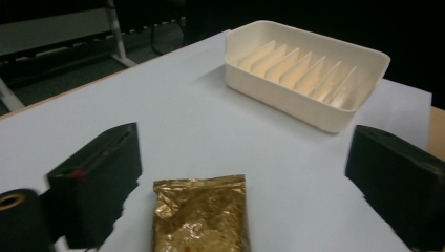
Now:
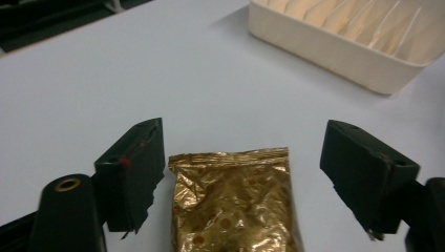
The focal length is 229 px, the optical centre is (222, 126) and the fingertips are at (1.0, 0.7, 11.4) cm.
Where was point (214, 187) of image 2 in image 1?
[186, 203]
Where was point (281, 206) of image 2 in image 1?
[234, 216]
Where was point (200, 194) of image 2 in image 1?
[175, 209]
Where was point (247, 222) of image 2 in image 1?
[207, 227]
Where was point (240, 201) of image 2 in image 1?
[204, 213]
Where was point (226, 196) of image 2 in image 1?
[194, 210]
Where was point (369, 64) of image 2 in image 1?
[315, 110]
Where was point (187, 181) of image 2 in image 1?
[166, 199]
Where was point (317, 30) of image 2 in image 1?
[275, 85]
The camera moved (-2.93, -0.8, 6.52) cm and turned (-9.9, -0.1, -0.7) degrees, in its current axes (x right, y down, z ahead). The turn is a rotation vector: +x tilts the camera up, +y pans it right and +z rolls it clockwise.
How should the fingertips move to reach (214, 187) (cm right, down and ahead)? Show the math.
Match in image 1: (186, 203)
Lens distortion: small
Without the rotation = (186, 203) rotated by (9.9, 0.1, 0.7) degrees = (187, 161)
Parallax in x = 187 - 214 = -27 px
Pixels from centre = 187 - 222 = -35 px
Depth = (focal length * move right - pixels from centre * move ahead) / parallax = (229 * (-2.93) - (-35) * 6.52) / (-27) = (-670.97 - (-228.2)) / (-27) = -442.77 / (-27) = 16.4 cm
Right of the camera = (x - centre x) * depth / focal length = (214 - 222) * 16.4 / 229 = -0.6 cm
Down from the camera = (y - centre y) * depth / focal length = (187 - 126) * 16.4 / 229 = 4.4 cm
Offset = (right, down, depth) - fingertips = (-0.6, 4.4, 16.4) - (1.0, 0.7, 11.4) = (-1.6, 3.7, 5.0) cm
Would closing now pinch that exact spot? no
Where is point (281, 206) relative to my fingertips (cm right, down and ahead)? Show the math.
Match in image 1: (234, 216)
Lens distortion: small
Without the rotation = (234, 216) rotated by (9.9, 0.1, 0.7) degrees = (233, 173)
Parallax in x = 233 - 281 = -48 px
Pixels from centre = 233 - 222 = 11 px
Depth = (focal length * move right - pixels from centre * move ahead) / parallax = (229 * (-2.93) - 11 * 6.52) / (-48) = (-670.97 - 71.72) / (-48) = -742.69 / (-48) = 15.5 cm
Right of the camera = (x - centre x) * depth / focal length = (281 - 222) * 15.5 / 229 = 4.0 cm
Down from the camera = (y - centre y) * depth / focal length = (206 - 126) * 15.5 / 229 = 5.4 cm
Offset = (right, down, depth) - fingertips = (4.0, 5.4, 15.5) - (1.0, 0.7, 11.4) = (3.0, 4.7, 4.1) cm
Would closing now pinch that exact spot? no
